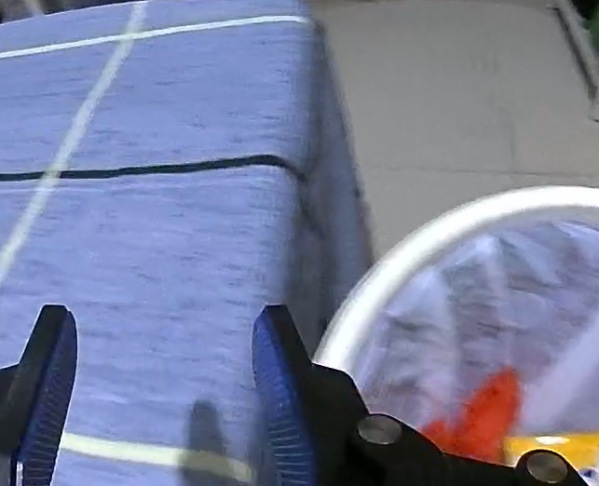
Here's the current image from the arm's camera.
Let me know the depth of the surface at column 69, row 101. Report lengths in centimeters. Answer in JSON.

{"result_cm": 36}

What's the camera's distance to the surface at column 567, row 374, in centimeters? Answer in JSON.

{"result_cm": 31}

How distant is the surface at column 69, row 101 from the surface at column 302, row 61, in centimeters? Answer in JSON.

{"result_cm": 16}

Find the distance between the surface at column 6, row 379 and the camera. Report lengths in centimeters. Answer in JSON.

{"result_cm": 9}

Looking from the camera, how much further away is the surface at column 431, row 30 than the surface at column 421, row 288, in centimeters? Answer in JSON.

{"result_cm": 86}

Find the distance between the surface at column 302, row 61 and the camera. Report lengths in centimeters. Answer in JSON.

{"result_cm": 36}

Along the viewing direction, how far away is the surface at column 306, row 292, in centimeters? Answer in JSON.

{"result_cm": 28}

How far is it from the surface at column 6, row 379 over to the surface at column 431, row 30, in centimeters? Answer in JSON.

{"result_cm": 119}

